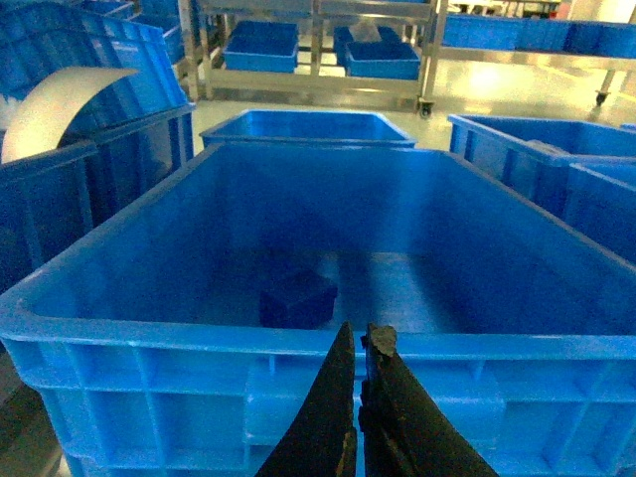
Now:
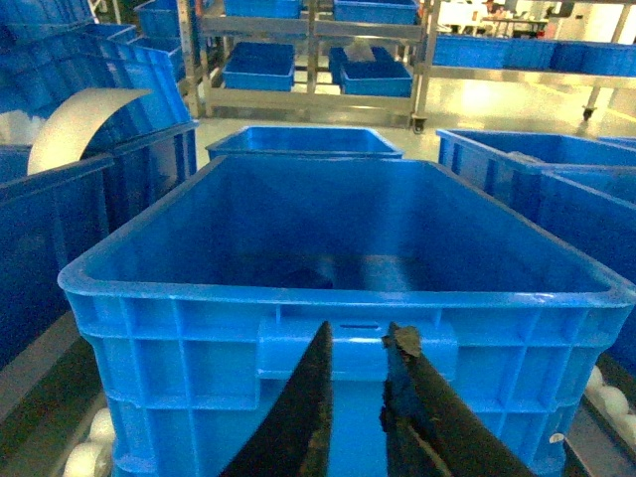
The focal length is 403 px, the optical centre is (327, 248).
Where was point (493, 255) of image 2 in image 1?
[523, 264]
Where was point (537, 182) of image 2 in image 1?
[564, 175]
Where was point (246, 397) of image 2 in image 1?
[235, 452]
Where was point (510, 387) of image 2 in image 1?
[562, 445]
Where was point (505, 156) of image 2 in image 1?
[526, 145]
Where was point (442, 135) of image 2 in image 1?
[455, 121]
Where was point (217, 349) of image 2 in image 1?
[195, 400]
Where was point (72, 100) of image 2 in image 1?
[48, 80]
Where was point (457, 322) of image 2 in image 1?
[502, 371]
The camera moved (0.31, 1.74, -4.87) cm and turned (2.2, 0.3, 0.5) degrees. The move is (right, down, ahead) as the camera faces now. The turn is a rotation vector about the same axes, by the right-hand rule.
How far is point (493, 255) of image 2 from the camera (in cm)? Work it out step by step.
Same point in image 1: (523, 264)
Lens distortion: small
With the camera's turn undone = (523, 264) rotated by (-2.2, -0.3, -0.5) degrees = (521, 278)
Shift in x = 521 - 493 = 28 px
Pixels from centre = 521 - 327 = 194 px
Depth = (focal length * move right - pixels from centre * move ahead) / shift = (403 * 0.31 - 194 * (-4.87)) / 28 = (124.93 - (-944.78)) / 28 = 1069.71 / 28 = 38.2 cm
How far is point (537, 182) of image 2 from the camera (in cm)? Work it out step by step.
Same point in image 1: (564, 175)
Lens distortion: small
With the camera's turn undone = (564, 175) rotated by (-2.2, -0.3, -0.5) degrees = (559, 189)
Shift in x = 559 - 537 = 22 px
Pixels from centre = 559 - 327 = 232 px
Depth = (focal length * move right - pixels from centre * move ahead) / shift = (403 * 0.31 - 232 * (-4.87)) / 22 = (124.93 - (-1129.84)) / 22 = 1254.77 / 22 = 57.0 cm
